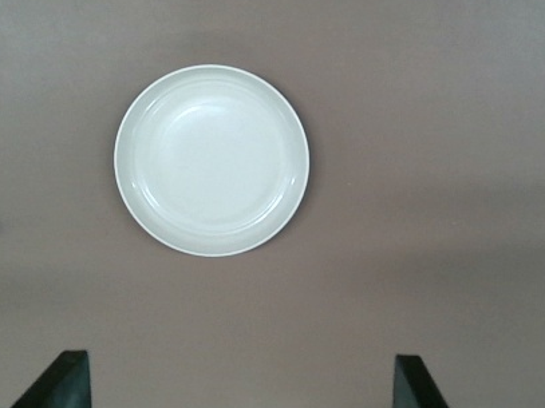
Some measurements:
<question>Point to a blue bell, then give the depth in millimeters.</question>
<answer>No blue bell in view, so I can't say.</answer>
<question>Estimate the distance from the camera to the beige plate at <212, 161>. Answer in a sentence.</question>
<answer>From the lens, the beige plate at <212, 161> is about 550 millimetres away.</answer>
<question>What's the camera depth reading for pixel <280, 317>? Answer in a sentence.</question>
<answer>The depth of pixel <280, 317> is 593 millimetres.</answer>
